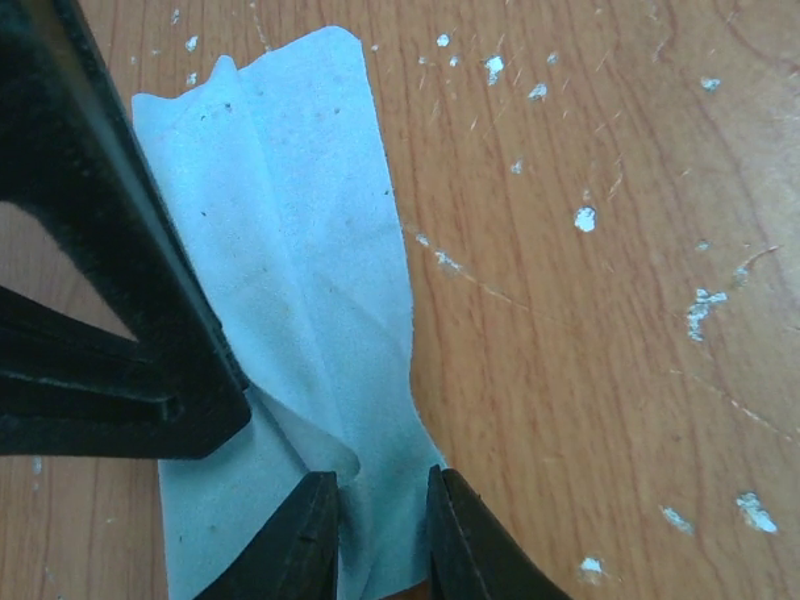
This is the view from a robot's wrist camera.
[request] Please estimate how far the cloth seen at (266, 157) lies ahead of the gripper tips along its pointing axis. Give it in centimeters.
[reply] 6.2 cm
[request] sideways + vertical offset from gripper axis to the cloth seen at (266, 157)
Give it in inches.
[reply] Left 1.1 in, then up 2.1 in
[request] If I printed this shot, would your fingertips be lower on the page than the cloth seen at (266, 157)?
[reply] Yes
